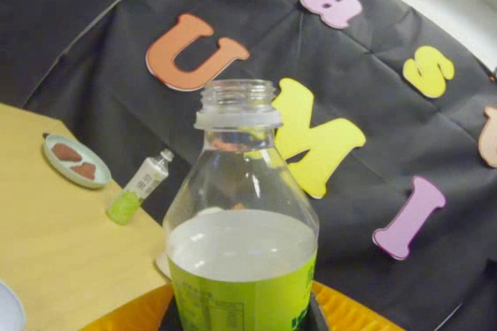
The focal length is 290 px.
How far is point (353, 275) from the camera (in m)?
0.810
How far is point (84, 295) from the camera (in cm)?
33.8
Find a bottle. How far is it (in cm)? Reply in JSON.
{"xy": [242, 220], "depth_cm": 9.6}
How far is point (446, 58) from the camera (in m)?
0.872
